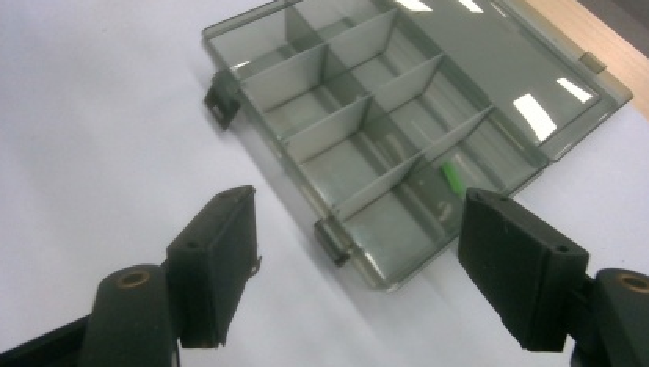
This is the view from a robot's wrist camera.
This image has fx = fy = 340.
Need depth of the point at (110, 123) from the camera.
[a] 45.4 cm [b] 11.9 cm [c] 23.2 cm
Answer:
[c] 23.2 cm
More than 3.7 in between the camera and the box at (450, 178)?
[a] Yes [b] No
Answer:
[a] Yes
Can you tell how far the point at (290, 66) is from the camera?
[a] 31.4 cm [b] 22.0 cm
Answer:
[b] 22.0 cm
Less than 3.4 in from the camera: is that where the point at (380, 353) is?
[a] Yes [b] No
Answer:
[b] No
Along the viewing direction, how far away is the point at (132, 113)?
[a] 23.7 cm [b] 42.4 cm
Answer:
[a] 23.7 cm
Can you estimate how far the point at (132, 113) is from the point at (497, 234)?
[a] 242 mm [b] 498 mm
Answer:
[a] 242 mm
